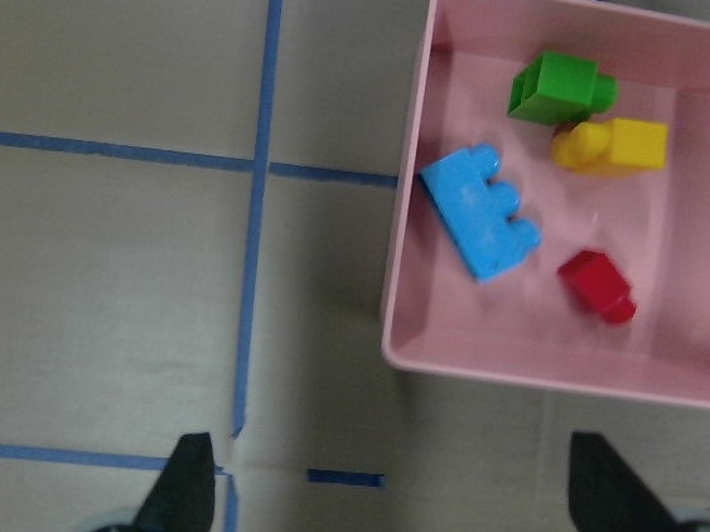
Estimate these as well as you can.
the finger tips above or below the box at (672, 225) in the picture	below
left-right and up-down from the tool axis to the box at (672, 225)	right 241 millimetres, up 29 millimetres
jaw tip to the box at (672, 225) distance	394 millimetres
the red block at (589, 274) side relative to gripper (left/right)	right
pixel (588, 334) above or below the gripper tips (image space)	above
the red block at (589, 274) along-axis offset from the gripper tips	267 millimetres
